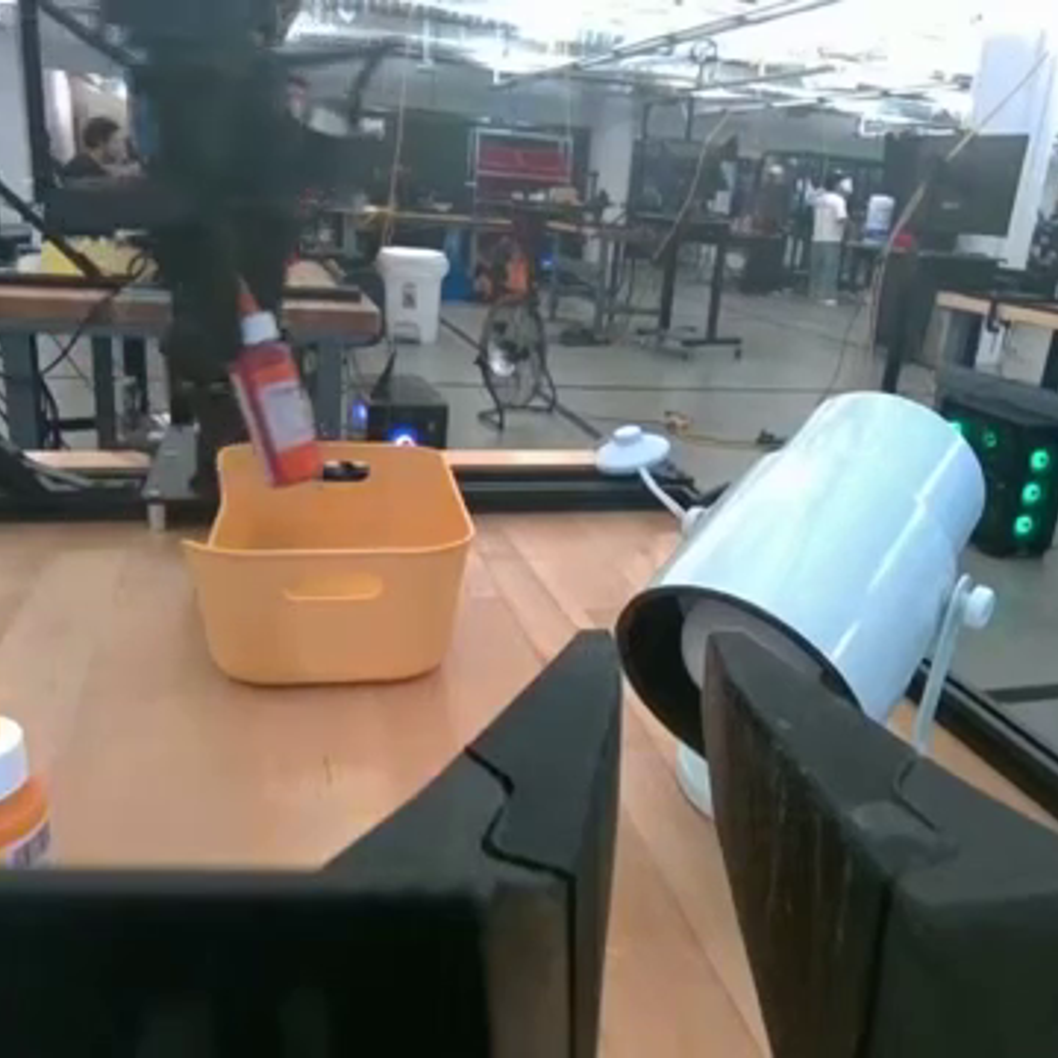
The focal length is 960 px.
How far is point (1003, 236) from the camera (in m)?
3.137
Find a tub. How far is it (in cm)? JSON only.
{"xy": [333, 559], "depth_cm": 44.5}
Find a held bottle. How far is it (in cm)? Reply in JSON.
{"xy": [271, 398], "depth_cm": 52.3}
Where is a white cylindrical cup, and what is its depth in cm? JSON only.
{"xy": [821, 574], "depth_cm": 34.6}
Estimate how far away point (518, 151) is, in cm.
428.8
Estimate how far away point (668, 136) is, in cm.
433.4
